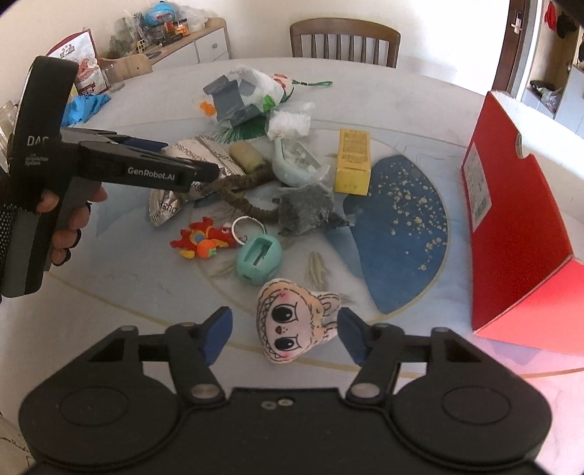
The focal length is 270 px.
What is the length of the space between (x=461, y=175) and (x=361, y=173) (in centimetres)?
14.3

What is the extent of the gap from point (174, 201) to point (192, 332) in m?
0.178

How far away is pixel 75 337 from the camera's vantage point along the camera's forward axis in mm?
178

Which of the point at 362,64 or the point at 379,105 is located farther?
the point at 362,64

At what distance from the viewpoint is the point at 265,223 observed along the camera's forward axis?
23.3 centimetres

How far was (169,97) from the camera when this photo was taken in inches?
17.17

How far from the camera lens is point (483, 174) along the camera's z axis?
7.86 inches

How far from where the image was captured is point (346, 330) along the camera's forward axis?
113 millimetres

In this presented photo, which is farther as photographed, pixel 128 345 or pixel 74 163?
pixel 74 163

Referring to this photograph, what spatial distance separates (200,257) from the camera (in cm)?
21.8

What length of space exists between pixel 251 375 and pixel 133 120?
47.2 cm

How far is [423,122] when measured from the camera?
32.9 centimetres

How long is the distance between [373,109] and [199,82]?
358 millimetres

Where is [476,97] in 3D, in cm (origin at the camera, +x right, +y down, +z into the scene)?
(40.1, -32.0, 40.1)

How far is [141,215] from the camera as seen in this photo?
25.3 centimetres

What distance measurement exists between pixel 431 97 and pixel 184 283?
49.0cm

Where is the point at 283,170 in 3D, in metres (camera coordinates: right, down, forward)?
(-0.003, -0.069, 0.233)

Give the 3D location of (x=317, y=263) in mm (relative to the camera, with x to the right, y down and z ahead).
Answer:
(23, 11, 209)

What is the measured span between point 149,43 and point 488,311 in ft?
4.361

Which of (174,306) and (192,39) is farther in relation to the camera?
(192,39)

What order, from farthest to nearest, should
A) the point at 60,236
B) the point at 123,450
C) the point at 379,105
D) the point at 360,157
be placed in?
the point at 379,105 > the point at 360,157 > the point at 60,236 > the point at 123,450

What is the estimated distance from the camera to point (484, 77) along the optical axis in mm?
828

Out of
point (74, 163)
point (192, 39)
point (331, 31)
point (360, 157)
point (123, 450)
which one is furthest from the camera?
point (331, 31)
